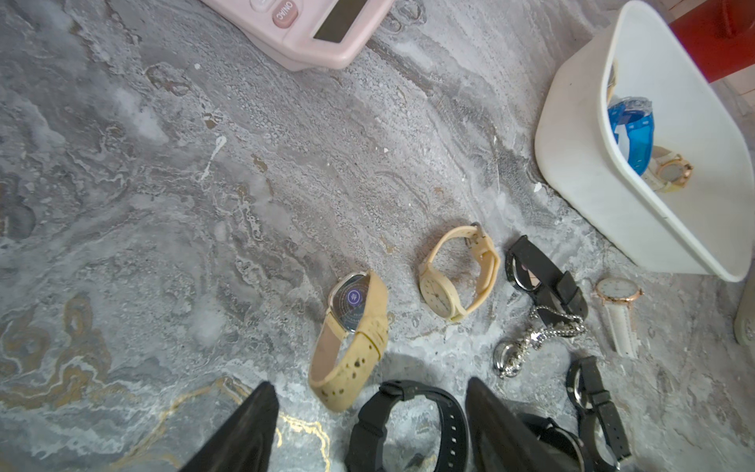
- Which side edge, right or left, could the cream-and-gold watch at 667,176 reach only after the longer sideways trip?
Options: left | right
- left
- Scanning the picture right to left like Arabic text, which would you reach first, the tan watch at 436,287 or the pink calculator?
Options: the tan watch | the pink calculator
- the tan watch
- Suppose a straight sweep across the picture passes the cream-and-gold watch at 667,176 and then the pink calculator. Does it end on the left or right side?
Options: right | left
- left
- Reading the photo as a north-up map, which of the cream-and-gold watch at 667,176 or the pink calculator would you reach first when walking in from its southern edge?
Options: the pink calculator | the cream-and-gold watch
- the cream-and-gold watch
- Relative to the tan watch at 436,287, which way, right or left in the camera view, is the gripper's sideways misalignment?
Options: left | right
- left
